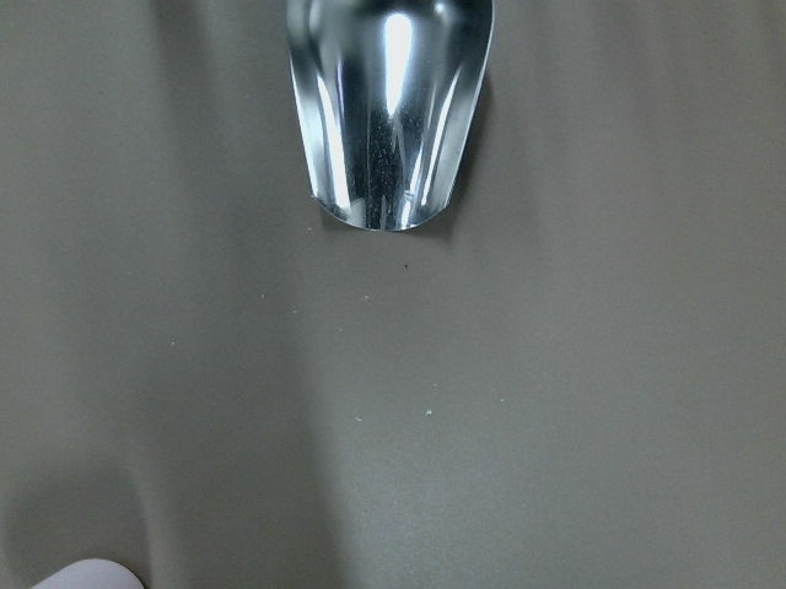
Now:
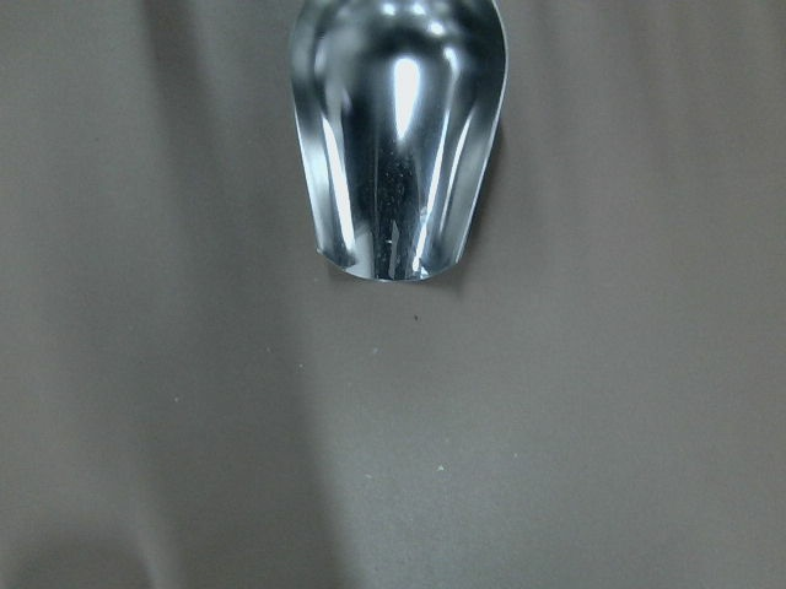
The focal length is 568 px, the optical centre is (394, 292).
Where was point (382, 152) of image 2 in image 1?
[375, 106]
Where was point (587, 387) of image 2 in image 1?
[571, 335]
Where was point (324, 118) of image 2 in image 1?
[319, 74]
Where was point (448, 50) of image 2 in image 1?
[439, 5]
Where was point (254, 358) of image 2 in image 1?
[250, 305]
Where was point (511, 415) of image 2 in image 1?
[497, 362]
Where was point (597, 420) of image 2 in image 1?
[581, 367]
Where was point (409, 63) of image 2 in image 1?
[401, 19]
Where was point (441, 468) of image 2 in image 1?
[430, 412]
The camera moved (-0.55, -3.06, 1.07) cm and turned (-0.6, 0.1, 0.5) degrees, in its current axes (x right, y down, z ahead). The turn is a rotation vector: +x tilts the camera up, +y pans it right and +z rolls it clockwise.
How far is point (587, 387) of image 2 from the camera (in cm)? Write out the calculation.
In image 1: (571, 335)
Lens distortion: small
With the camera's turn undone = (571, 335) rotated by (0.6, -0.1, -0.5) degrees = (570, 327)
Shift in y = 327 - 387 = -60 px
Pixels from centre = 327 - 292 = 35 px
Depth = (focal length × move down - pixels from centre × move ahead) / shift = (568 × (-3.06) - 35 × 1.07) / (-60) = (-1738.08 - 37.45) / (-60) = -1775.53 / (-60) = 29.6 cm
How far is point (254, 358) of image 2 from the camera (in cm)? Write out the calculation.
In image 1: (250, 305)
Lens distortion: small
With the camera's turn undone = (250, 305) rotated by (0.6, -0.1, -0.5) degrees = (249, 300)
Shift in y = 300 - 358 = -58 px
Pixels from centre = 300 - 292 = 8 px
Depth = (focal length × move down - pixels from centre × move ahead) / shift = (568 × (-3.06) - 8 × 1.07) / (-58) = (-1738.08 - 8.56) / (-58) = -1746.64 / (-58) = 30.1 cm
